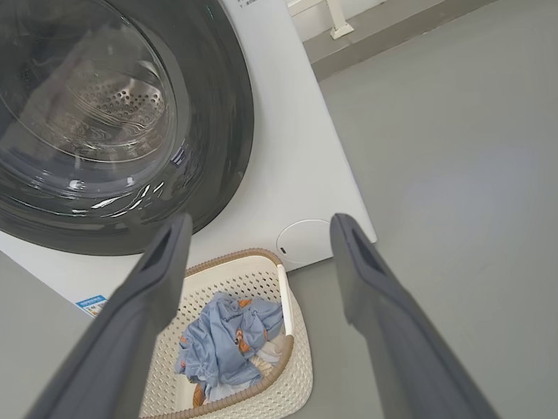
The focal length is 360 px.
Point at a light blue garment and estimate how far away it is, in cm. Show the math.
Position in the image: (212, 361)
Endpoints: (187, 326), (253, 353)
Apparent size = sqrt((253 - 187)^2 + (353 - 326)^2) = 71 px
Physical size: about 9.6 cm
Distance from the camera = focal length * physical size / apparent size = 360 * 9.6 / 71 = 48.7 cm
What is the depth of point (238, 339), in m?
0.469
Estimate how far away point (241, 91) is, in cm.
38.0
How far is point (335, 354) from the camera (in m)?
0.501
